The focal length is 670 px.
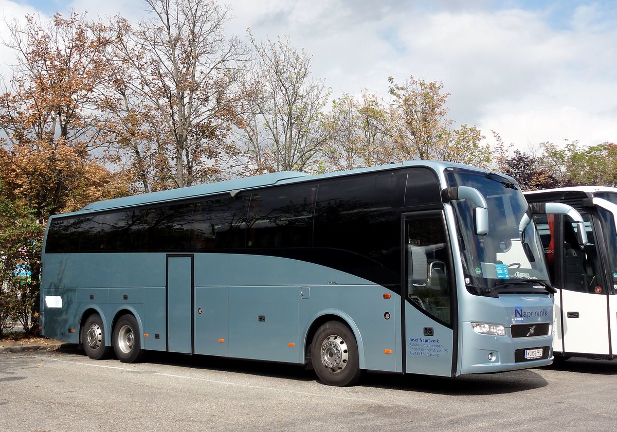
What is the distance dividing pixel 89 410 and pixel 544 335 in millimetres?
6577

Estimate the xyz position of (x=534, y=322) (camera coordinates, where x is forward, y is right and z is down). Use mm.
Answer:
(9938, 3341, 1574)

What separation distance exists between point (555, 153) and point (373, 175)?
36.1 m

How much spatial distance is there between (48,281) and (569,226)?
1309 centimetres

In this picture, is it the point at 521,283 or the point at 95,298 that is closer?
the point at 521,283

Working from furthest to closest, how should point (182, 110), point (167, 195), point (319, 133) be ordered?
point (319, 133)
point (182, 110)
point (167, 195)

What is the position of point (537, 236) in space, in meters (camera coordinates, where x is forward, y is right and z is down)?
(10.80, 3.67, 0.33)

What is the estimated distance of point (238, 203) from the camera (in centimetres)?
1315

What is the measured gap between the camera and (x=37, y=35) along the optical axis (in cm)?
2352

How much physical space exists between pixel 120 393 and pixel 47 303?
907 centimetres

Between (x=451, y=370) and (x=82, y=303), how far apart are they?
10819 mm

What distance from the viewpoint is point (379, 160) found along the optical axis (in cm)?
3231

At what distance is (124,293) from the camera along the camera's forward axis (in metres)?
15.7

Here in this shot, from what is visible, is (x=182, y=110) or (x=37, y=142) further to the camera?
(x=182, y=110)

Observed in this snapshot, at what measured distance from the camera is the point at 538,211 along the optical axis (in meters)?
11.0

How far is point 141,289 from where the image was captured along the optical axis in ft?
50.1

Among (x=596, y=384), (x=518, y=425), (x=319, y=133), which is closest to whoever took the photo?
(x=518, y=425)

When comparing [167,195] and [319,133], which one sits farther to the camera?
[319,133]

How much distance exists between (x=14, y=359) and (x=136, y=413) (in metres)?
8.55

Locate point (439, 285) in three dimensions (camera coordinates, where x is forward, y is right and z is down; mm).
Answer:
(9656, 1876, 999)

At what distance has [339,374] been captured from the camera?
10.8 m

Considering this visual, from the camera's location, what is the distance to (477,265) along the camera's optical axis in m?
9.52

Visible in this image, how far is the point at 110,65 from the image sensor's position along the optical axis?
25.1m
